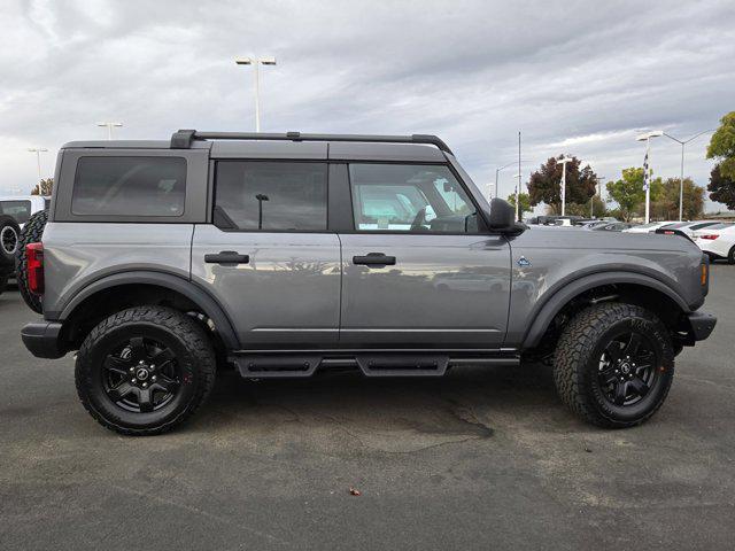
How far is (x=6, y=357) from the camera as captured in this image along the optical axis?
602 cm

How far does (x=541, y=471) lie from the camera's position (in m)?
3.30

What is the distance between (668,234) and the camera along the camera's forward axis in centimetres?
426

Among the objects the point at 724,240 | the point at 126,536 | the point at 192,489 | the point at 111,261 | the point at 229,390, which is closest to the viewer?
the point at 126,536

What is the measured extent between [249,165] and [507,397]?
2.73 meters

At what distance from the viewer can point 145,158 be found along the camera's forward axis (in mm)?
3873

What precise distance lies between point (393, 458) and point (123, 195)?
247 cm

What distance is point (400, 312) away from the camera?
382 cm

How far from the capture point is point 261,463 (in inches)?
134

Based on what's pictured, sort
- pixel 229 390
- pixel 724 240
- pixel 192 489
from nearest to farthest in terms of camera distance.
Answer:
pixel 192 489 → pixel 229 390 → pixel 724 240

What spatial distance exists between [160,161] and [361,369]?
197 cm

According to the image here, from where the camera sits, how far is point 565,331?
4.01 meters

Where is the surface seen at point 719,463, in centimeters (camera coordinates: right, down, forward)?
(210, 112, 340)

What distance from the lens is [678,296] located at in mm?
3979

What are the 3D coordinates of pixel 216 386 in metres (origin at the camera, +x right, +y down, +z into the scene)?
(-1.32, 0.97, 5.00)

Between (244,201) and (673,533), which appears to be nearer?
(673,533)

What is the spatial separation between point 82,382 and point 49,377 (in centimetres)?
189

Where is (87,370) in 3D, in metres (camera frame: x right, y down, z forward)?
(-1.80, 0.61, 3.68)

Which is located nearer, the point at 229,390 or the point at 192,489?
the point at 192,489

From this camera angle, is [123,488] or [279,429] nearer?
[123,488]

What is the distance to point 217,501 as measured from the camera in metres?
2.95

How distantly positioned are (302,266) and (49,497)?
1.89 m

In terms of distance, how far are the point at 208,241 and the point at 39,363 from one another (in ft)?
10.5
